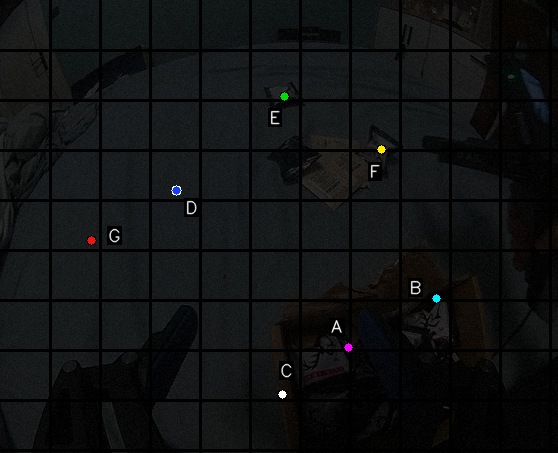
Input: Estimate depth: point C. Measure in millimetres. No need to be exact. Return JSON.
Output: {"value_mm": 116}
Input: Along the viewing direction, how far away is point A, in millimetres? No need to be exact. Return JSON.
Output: {"value_mm": 171}
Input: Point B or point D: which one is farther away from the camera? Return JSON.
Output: {"value": "point D"}
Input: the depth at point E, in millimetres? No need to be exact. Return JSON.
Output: {"value_mm": 379}
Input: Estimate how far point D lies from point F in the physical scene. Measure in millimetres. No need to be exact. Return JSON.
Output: {"value_mm": 284}
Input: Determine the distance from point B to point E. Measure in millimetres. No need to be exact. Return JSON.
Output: {"value_mm": 389}
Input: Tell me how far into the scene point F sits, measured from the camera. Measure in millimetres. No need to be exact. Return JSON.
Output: {"value_mm": 292}
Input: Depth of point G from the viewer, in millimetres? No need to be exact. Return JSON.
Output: {"value_mm": 252}
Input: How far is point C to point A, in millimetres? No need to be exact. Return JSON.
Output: {"value_mm": 79}
